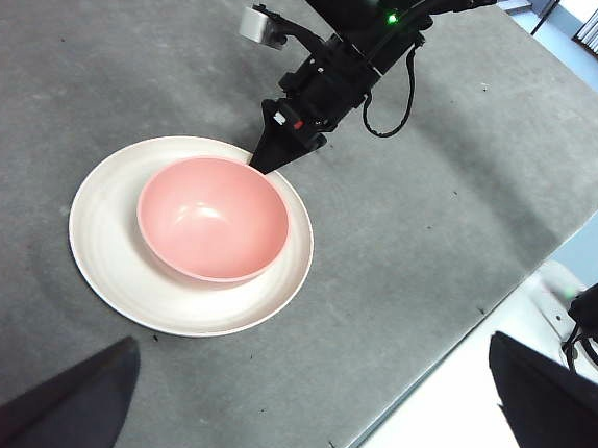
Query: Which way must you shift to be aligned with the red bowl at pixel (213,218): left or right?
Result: For the red bowl at pixel (213,218), it's left.
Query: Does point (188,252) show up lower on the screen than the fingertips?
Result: No.
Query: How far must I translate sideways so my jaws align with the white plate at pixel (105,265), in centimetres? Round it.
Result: 17 centimetres left, more or less.
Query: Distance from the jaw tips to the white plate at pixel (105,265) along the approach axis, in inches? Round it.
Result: Looks like 9 inches.
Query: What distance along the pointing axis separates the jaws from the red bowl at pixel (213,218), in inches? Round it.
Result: About 12 inches along the axis.
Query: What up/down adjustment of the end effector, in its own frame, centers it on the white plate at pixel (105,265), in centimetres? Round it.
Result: You'd move 8 centimetres down.
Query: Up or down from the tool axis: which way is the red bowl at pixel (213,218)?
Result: Move down.
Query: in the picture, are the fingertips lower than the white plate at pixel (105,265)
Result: Yes.
